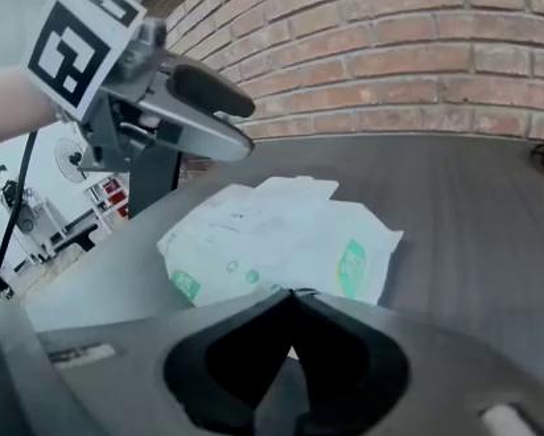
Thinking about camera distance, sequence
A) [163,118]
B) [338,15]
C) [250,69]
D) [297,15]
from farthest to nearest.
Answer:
[250,69], [297,15], [338,15], [163,118]

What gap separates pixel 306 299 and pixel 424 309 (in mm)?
84

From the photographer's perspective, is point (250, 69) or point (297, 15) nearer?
point (297, 15)

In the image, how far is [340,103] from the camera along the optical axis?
0.389m

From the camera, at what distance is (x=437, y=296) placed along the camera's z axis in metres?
0.108

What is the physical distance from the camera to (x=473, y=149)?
221mm

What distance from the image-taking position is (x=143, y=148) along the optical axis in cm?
16.3

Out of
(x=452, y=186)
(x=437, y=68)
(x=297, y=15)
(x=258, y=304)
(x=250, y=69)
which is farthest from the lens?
(x=250, y=69)

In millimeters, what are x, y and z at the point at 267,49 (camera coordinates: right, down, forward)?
(-22, -421, 398)

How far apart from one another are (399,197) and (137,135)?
27.1 centimetres

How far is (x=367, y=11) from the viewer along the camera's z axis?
9.04 inches

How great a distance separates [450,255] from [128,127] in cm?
27.9

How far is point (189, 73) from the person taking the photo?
6.18 inches

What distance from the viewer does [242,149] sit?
13.6cm

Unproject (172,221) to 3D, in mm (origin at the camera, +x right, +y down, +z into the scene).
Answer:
(-169, 8, 326)

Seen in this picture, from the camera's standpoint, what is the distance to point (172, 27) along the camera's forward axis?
1.657 ft

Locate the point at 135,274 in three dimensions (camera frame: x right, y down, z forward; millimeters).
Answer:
(-179, 77, 239)

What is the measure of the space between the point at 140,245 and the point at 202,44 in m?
0.627

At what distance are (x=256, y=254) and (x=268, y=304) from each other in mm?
37

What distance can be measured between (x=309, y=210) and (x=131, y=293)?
227 mm

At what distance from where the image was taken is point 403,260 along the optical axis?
5.58 inches

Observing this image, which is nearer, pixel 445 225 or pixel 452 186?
pixel 445 225

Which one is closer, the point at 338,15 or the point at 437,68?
the point at 437,68
